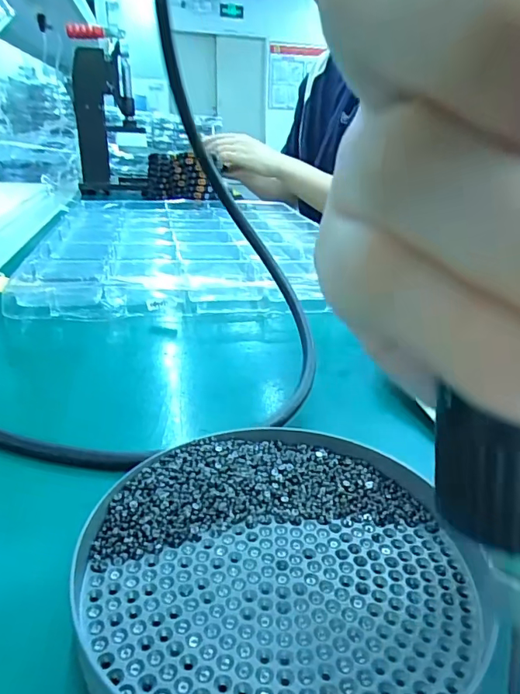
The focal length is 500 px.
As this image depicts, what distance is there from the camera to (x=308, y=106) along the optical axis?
46.71 inches

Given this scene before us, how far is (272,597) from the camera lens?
13.4 cm

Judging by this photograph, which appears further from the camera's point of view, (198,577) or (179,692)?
(198,577)

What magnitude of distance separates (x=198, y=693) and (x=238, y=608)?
0.024 m

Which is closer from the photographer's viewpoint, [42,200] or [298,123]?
[42,200]

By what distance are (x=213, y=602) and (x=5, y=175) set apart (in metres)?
0.967

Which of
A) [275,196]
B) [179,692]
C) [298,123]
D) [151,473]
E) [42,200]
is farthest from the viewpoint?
[298,123]

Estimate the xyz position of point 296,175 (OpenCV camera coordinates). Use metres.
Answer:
(0.067, -0.314, 0.933)

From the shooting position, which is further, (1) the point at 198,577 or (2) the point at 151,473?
(2) the point at 151,473

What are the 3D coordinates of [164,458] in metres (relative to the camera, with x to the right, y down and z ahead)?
(-0.033, 0.039, 0.172)

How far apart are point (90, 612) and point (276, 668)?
0.166 ft

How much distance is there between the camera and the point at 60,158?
935 millimetres

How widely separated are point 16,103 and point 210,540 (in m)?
2.803

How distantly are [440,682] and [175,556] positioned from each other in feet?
0.256

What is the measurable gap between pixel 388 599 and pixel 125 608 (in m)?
0.072

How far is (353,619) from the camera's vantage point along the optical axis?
0.422 feet

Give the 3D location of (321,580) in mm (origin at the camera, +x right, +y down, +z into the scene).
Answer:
(18, 68, 140)

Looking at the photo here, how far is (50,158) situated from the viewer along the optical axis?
36.42 inches

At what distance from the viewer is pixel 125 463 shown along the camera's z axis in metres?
0.193

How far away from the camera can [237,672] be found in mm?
114

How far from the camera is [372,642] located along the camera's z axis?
0.122m

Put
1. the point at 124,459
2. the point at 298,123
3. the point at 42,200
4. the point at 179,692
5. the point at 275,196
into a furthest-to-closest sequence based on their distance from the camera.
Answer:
the point at 298,123
the point at 275,196
the point at 42,200
the point at 124,459
the point at 179,692

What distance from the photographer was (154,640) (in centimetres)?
12.1
